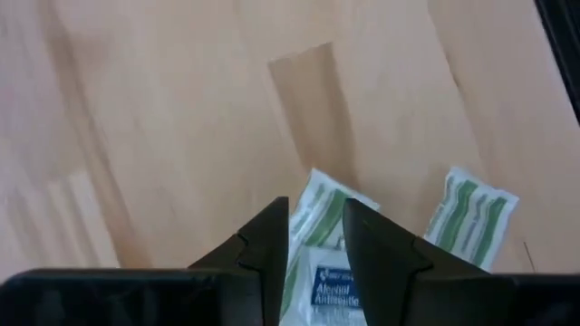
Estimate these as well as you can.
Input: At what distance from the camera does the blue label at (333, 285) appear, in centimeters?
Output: 13.2 centimeters
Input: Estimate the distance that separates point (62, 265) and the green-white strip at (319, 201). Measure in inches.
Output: 4.8 inches
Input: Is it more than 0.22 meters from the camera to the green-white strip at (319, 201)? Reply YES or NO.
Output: NO
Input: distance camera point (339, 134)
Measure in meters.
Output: 0.141 meters
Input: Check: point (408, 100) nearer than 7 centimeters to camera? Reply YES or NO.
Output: NO
